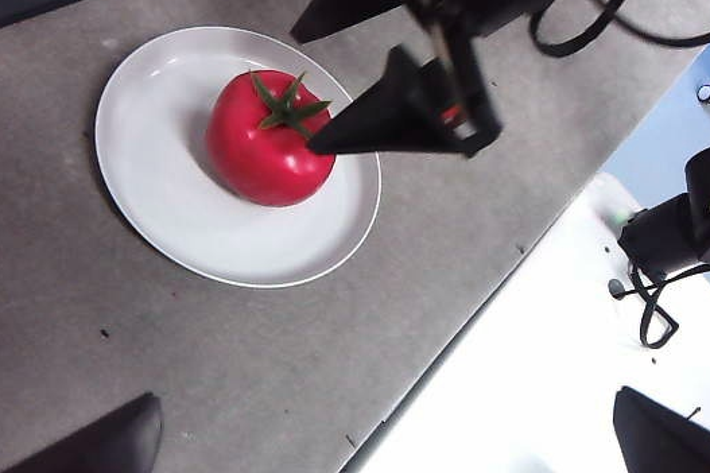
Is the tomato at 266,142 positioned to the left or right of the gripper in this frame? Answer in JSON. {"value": "left"}
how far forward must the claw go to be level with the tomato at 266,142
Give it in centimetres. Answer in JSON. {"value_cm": 26}
